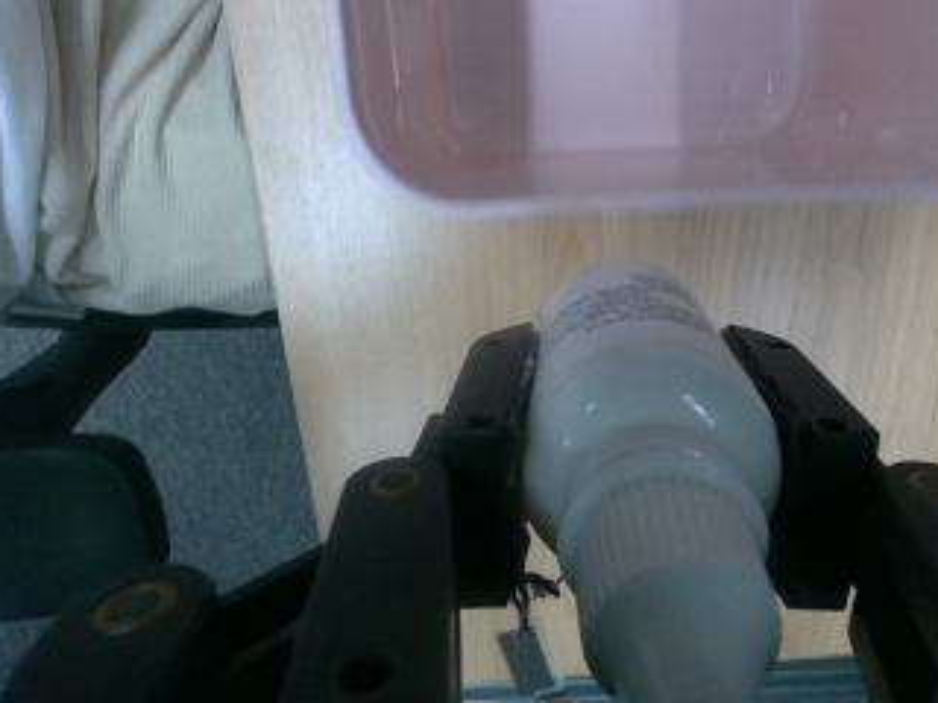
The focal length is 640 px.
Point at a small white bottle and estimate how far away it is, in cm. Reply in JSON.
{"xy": [655, 458], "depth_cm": 6.8}
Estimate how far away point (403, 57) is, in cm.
23.4
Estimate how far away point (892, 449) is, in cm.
31.8
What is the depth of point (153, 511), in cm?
30.5
